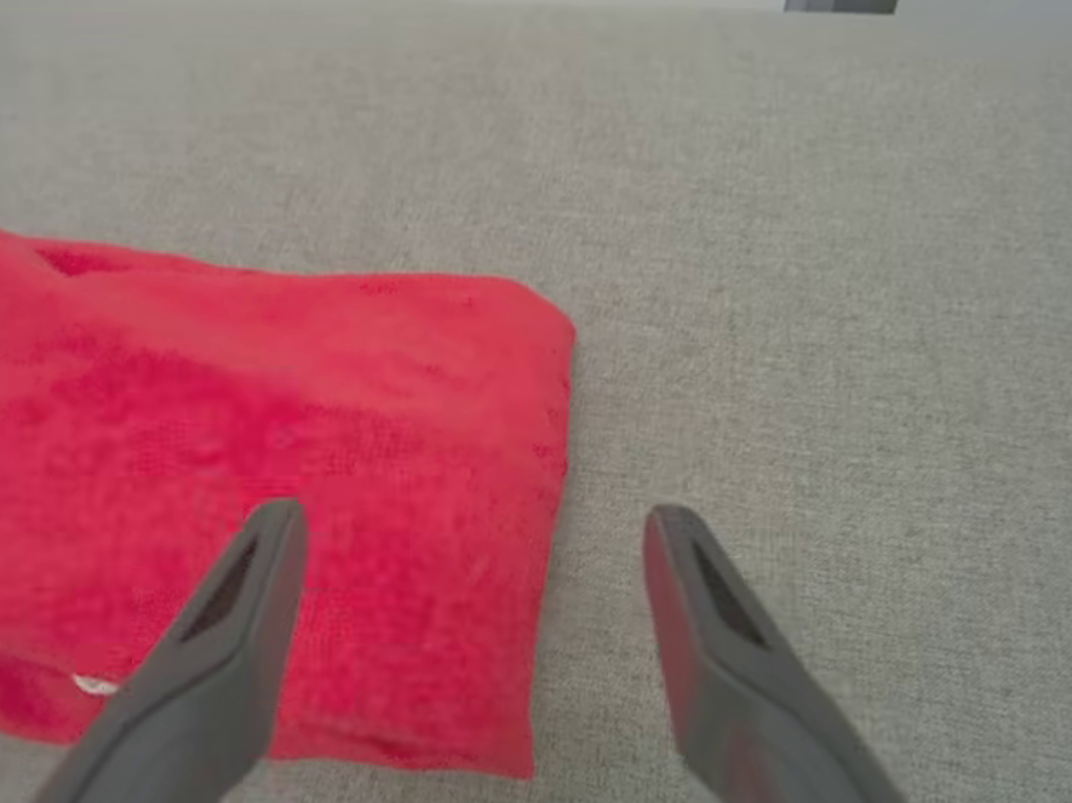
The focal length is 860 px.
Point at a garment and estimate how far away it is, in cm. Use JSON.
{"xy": [101, 466], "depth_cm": 19.9}
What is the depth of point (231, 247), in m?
0.296
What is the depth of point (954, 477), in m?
0.229
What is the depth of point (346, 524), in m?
0.189
